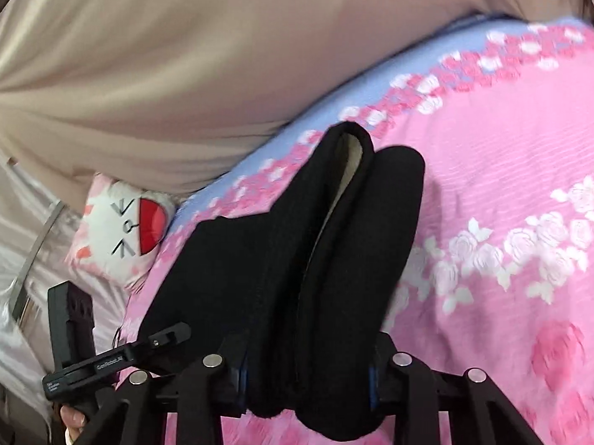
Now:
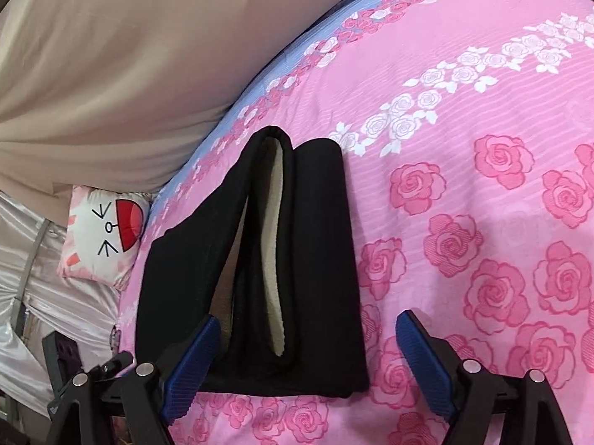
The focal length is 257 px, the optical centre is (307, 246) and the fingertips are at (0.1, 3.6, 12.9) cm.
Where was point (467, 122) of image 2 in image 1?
out of view
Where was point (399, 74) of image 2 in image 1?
[544, 174]
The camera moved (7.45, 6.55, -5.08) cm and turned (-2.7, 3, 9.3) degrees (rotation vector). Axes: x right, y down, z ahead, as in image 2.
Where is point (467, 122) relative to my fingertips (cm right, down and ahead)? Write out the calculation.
In image 1: out of view, so can't triangulate
Depth: about 12.0 cm
Right of the camera: about 9.7 cm
Down from the camera: about -7.5 cm
Offset = (right, down, depth) - fingertips = (9.7, -7.5, 12.0) - (0.1, 3.6, 12.9) = (9.6, -11.1, -0.9) cm
If I closed now, would that point be between the fingertips? no
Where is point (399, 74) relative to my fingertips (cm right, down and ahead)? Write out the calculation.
In image 1: (544, 174)
Lens distortion: too large to triangulate
Depth: about 17.8 cm
Right of the camera: about 8.1 cm
Down from the camera: about -15.1 cm
Offset = (right, down, depth) - fingertips = (8.1, -15.1, 17.8) - (0.1, 3.6, 12.9) = (8.0, -18.7, 4.9) cm
If I closed now, would that point be between the fingertips? no
